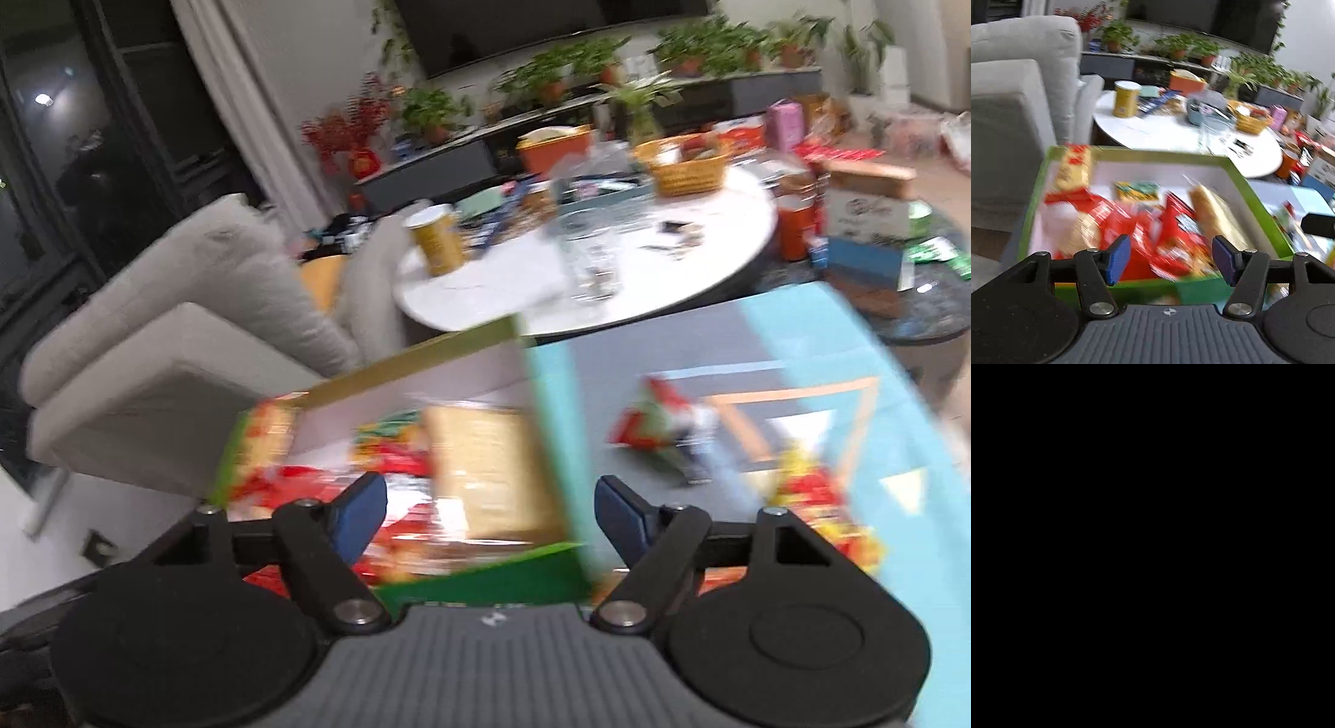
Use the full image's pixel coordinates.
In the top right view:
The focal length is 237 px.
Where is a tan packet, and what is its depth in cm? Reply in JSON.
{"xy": [1211, 213], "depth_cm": 26.9}
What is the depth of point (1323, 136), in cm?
216.3
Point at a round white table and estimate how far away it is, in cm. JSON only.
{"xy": [1170, 131], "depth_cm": 76.5}
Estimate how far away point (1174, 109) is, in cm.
91.2
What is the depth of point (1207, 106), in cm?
84.6
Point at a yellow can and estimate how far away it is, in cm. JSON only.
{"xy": [1126, 100], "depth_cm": 73.8}
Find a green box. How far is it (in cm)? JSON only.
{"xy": [1253, 203], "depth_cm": 30.0}
